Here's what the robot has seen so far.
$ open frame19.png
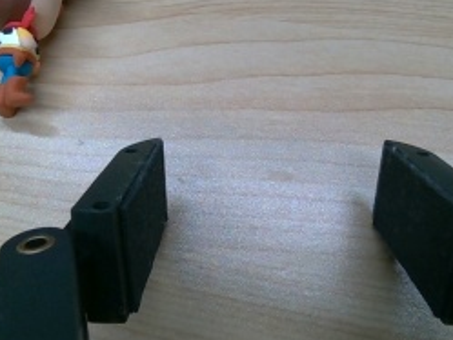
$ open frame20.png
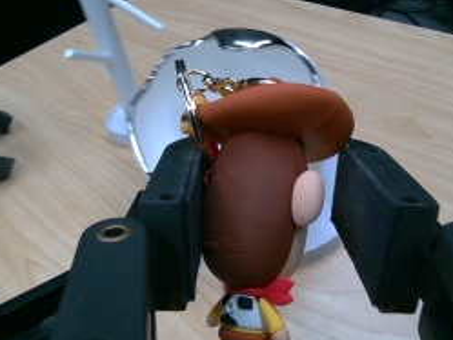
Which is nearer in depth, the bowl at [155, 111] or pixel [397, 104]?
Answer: the bowl at [155, 111]
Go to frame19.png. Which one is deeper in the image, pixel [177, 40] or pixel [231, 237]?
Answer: pixel [177, 40]
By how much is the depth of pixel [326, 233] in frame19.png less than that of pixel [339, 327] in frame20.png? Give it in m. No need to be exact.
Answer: 0.13 m
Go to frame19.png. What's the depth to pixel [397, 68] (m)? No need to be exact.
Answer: 0.13 m
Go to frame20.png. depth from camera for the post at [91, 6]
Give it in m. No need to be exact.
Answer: 0.30 m
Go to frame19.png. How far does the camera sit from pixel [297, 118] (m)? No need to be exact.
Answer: 0.12 m
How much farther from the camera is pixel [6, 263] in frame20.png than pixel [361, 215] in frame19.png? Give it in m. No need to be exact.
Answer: 0.20 m
